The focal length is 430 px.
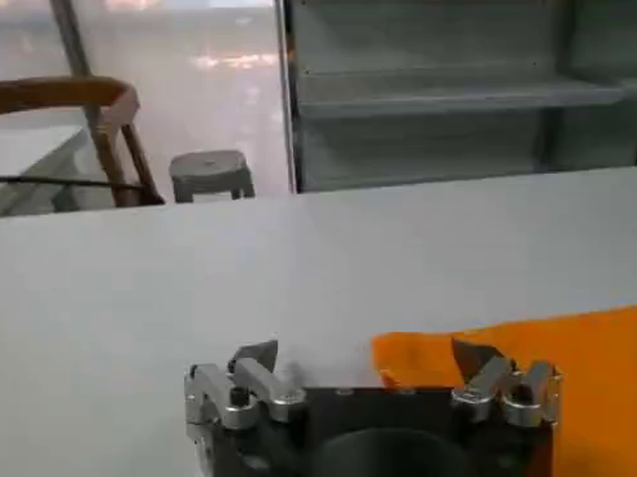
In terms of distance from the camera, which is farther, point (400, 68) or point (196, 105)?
point (196, 105)

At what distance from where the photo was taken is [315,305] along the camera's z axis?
282mm

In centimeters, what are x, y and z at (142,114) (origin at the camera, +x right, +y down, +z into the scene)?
(-65.3, -45.9, 162.6)

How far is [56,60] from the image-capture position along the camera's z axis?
5.012 feet

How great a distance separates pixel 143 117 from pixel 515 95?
1288 mm

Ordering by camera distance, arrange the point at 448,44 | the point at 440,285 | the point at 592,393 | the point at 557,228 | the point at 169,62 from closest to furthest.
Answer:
1. the point at 592,393
2. the point at 440,285
3. the point at 557,228
4. the point at 448,44
5. the point at 169,62

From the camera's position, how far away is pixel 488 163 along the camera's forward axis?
1.551 metres

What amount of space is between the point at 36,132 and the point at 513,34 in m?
1.378

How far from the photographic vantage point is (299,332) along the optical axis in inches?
10.23

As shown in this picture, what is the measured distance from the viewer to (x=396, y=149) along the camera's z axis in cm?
149.4

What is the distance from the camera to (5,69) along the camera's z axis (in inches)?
60.27

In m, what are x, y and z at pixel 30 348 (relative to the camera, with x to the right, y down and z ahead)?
(-0.170, 0.065, 0.260)

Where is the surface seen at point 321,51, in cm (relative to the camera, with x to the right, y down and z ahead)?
(1.0, -59.0, 135.4)

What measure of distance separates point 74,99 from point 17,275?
1295mm

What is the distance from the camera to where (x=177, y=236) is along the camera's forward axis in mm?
374

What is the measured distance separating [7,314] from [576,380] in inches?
13.73

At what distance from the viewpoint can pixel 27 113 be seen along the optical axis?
147.8 cm

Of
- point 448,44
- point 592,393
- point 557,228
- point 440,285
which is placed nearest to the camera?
point 592,393

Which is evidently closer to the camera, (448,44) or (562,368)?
(562,368)

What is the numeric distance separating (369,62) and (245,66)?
0.466 m

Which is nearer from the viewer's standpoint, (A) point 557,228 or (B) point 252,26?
(A) point 557,228

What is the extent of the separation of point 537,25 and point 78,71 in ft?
5.164

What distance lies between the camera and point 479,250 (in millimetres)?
331
